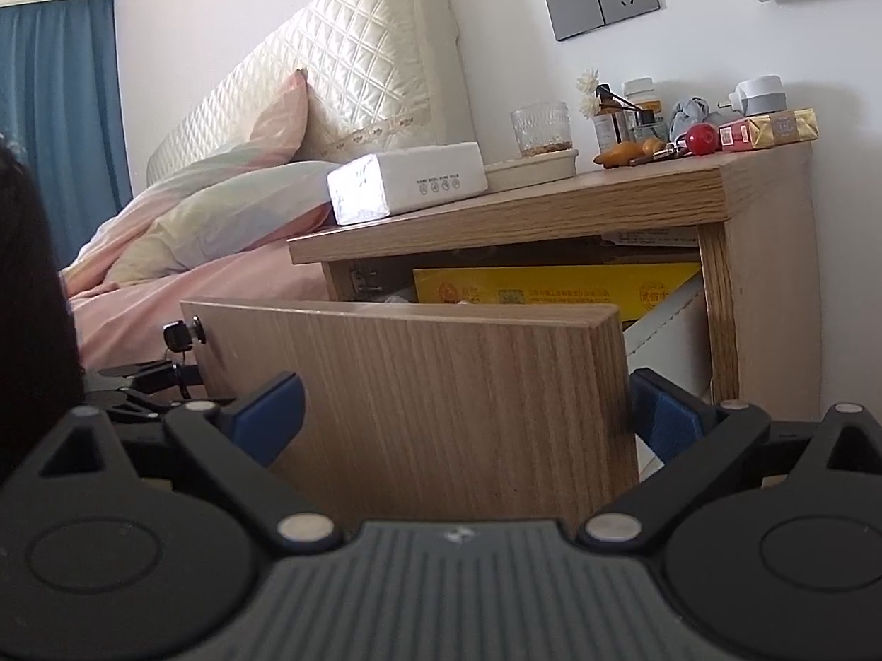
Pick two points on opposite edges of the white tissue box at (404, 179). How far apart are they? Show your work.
Real size ≈ 15.9 cm
Opposite edges: (330, 199), (481, 159)
Size in pixels = sqrt((481 - 330)^2 + (199 - 159)^2) = 156 px
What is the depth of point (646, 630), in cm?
4.0
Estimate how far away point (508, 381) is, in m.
0.12
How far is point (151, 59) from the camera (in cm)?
217.8
